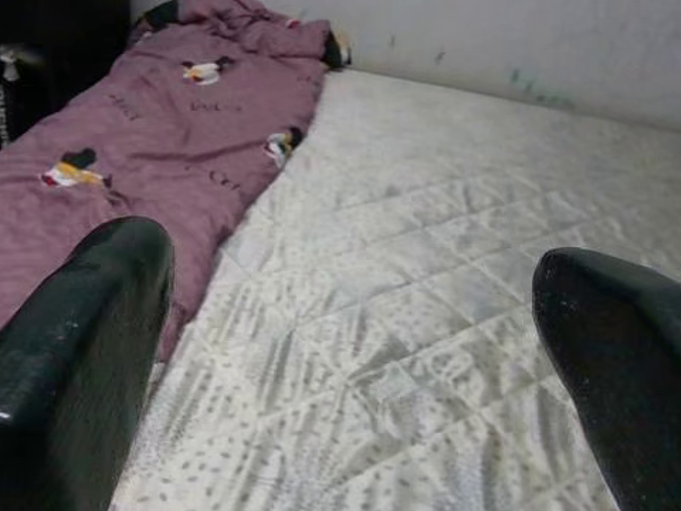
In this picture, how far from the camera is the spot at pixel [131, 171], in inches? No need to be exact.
32 in

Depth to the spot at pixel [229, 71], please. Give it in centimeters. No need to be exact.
115 cm

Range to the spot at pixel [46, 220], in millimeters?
723 mm

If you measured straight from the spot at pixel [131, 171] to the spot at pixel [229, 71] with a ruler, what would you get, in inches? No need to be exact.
17 in

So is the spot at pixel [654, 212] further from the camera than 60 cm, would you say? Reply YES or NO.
YES

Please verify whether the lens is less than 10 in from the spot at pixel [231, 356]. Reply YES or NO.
NO

